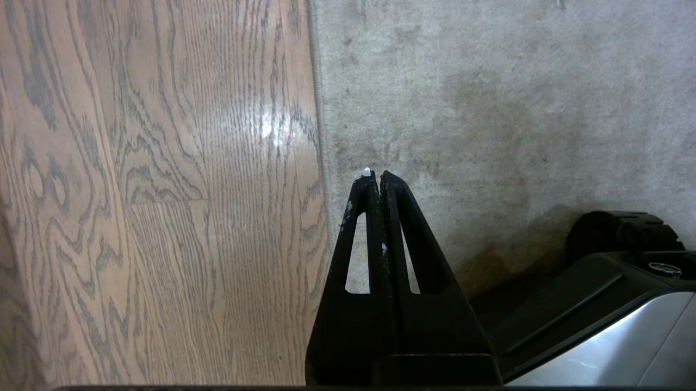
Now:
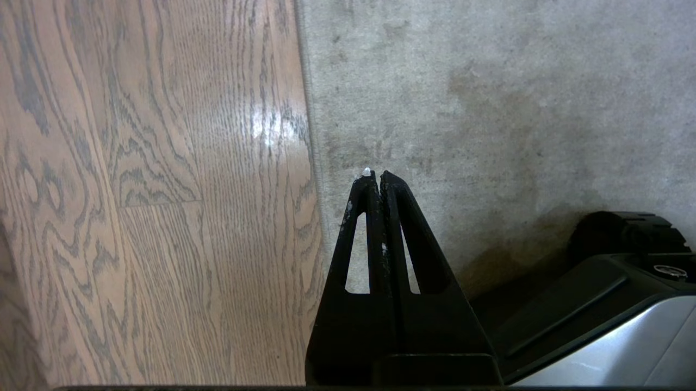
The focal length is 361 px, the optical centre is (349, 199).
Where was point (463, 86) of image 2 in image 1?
[472, 91]
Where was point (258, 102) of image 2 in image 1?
[267, 102]
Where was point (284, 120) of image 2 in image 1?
[293, 121]
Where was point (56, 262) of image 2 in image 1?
[59, 258]
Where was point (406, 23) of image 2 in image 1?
[418, 27]
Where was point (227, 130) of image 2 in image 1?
[236, 129]
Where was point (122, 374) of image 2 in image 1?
[122, 374]
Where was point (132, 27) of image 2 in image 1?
[144, 25]
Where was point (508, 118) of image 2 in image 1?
[515, 123]
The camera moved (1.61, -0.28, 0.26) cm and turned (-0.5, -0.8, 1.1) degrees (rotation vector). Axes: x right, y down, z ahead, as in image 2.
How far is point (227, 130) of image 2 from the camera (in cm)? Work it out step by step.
Same point in image 1: (236, 129)
Lens distortion: small
Corrected for the turn = (236, 129) rotated by (0.5, 0.8, -1.1) degrees = (240, 128)
Disparity in x = 240 - 227 = 13 px
Pixels from centre = 240 - 349 = -109 px
Depth = (focal length * move right - pixels from centre * move ahead) / disparity = (361 * 1.61 - (-109) * 0.26) / 13 = (581.21 - (-28.34)) / 13 = 609.55 / 13 = 46.9 cm
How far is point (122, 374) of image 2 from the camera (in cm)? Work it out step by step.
Same point in image 1: (122, 374)
Lens distortion: small
Corrected for the turn = (122, 374) rotated by (0.5, 0.8, -1.1) degrees = (133, 373)
Disparity in x = 133 - 122 = 11 px
Pixels from centre = 133 - 349 = -216 px
Depth = (focal length * move right - pixels from centre * move ahead) / disparity = (361 * 1.61 - (-216) * 0.26) / 11 = (581.21 - (-56.16)) / 11 = 637.37 / 11 = 57.9 cm
